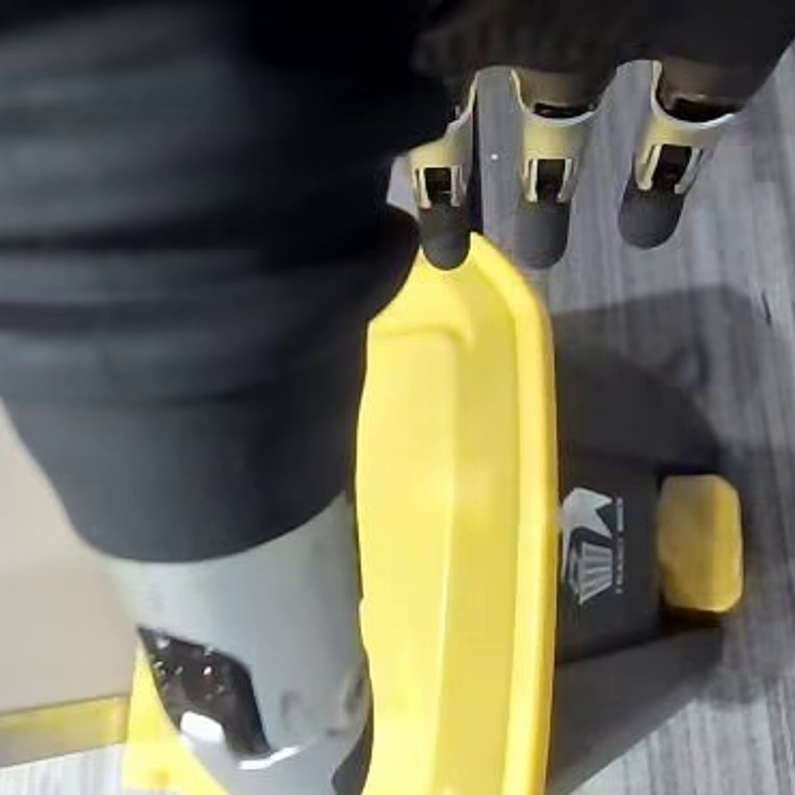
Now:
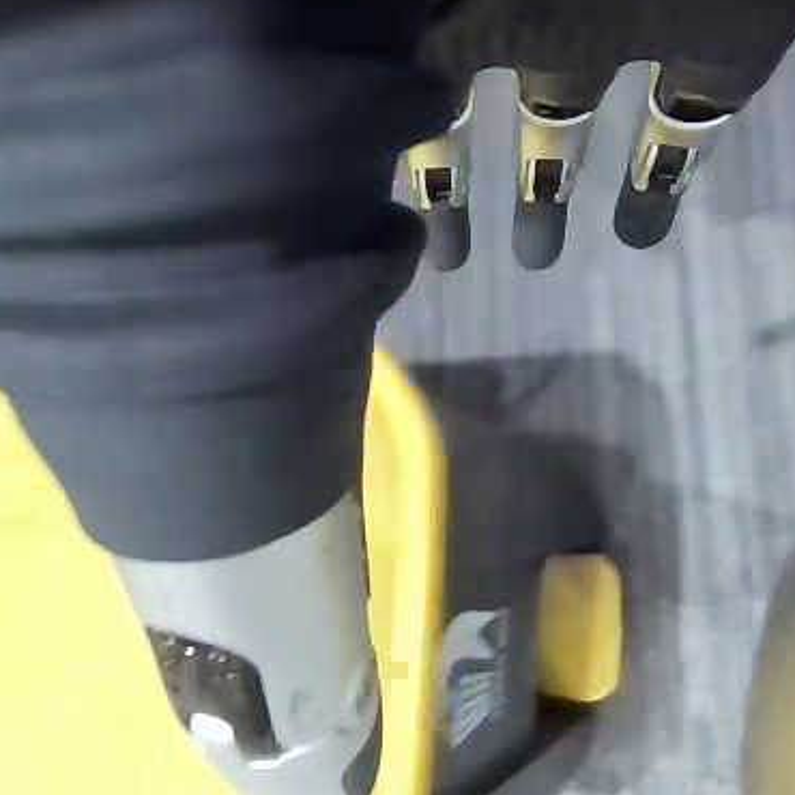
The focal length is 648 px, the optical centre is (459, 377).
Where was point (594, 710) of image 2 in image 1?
[719, 619]
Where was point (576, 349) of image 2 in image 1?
[682, 283]
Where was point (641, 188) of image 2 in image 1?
on the gripper
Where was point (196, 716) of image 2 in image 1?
on the gripper
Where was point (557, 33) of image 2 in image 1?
on the gripper
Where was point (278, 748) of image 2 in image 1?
on the gripper
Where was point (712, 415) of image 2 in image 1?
out of view
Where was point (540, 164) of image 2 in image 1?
on the gripper
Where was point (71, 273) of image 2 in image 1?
on the gripper
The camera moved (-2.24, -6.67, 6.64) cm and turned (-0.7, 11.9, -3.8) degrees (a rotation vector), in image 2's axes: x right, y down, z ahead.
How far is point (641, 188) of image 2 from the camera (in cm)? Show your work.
In image 1: it moves with the camera, so can't triangulate
Depth by eye: about 14.5 cm
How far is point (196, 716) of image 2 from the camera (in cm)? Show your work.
In image 1: it moves with the camera, so can't triangulate
Depth by eye: about 5.6 cm
